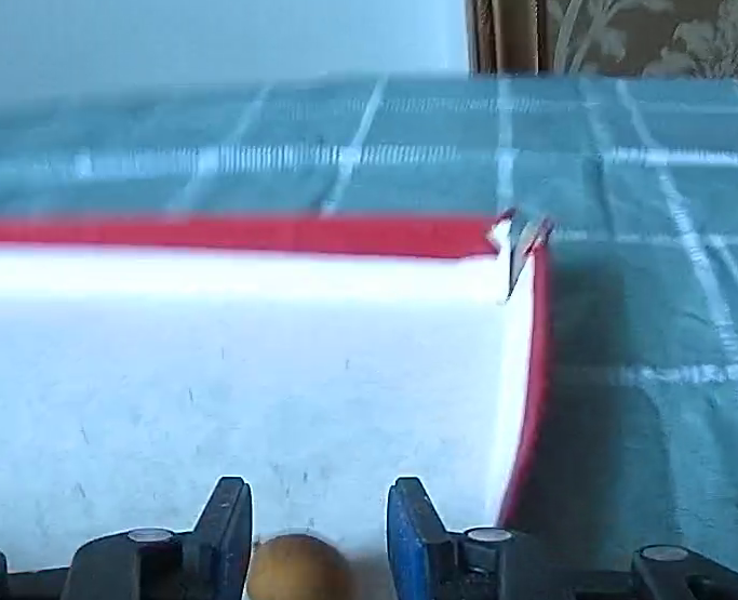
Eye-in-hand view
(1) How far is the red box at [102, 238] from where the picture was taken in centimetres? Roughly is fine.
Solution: 34
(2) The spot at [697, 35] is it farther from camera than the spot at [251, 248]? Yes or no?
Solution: yes
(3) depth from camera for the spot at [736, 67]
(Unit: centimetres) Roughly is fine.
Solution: 83
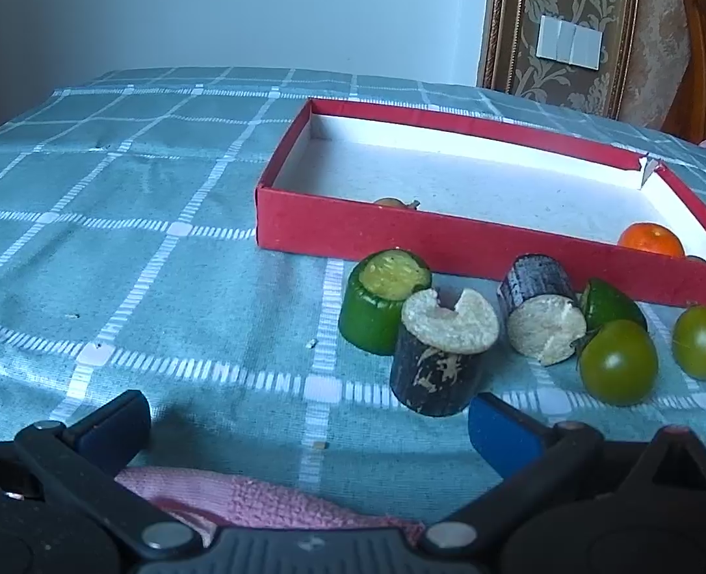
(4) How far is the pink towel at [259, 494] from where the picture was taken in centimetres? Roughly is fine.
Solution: 11
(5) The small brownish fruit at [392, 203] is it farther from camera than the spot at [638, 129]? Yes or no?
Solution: no
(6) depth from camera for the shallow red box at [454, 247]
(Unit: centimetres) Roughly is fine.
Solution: 23
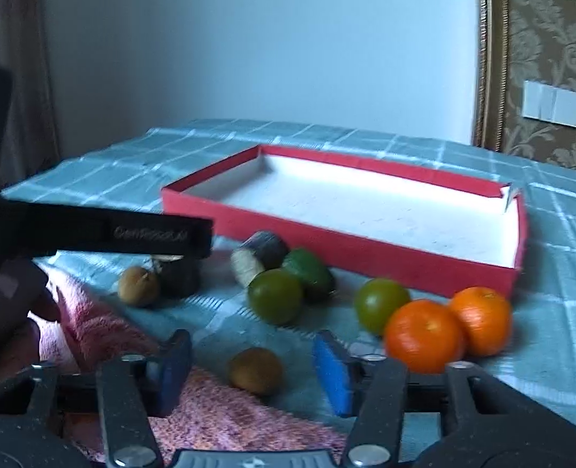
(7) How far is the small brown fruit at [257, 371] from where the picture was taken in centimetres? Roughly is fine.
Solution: 19
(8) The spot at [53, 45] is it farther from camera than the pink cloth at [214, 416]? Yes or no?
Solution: yes
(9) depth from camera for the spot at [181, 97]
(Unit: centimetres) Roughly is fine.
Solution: 102
